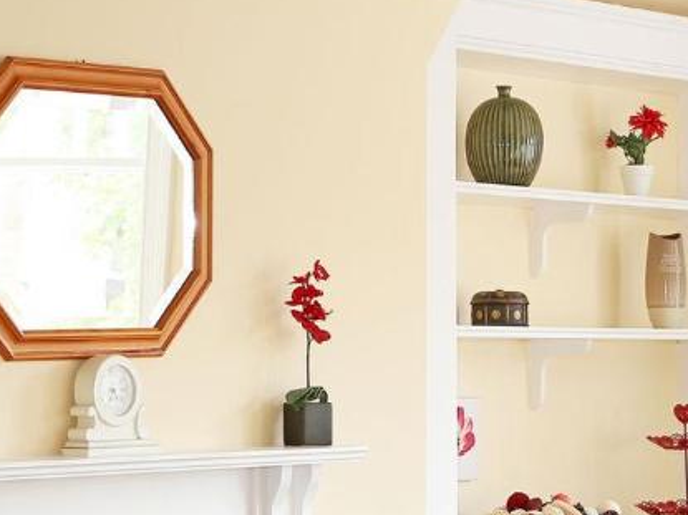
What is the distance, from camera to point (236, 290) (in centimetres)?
523

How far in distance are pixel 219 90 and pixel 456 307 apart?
1269 millimetres

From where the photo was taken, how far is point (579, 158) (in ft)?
22.5

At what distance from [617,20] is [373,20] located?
1185mm

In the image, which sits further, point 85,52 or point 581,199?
point 581,199

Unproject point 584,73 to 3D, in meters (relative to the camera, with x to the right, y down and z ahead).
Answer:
(0.76, -0.58, 6.60)

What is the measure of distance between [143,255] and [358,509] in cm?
103

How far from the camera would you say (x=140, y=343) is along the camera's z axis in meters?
4.96

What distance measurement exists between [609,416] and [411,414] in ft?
4.82

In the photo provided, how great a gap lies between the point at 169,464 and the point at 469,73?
2.02 m

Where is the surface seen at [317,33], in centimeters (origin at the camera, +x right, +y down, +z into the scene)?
(-7, -59, 550)

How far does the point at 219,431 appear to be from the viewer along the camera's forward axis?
5176 mm

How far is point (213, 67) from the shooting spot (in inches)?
206

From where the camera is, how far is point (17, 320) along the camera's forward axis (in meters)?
4.72

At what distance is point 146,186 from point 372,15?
97cm

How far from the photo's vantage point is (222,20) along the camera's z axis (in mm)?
5250

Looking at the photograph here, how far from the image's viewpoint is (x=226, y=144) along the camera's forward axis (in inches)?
206

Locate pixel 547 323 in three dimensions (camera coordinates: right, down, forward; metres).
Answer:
(0.67, 0.22, 6.76)

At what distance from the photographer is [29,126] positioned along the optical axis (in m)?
4.79
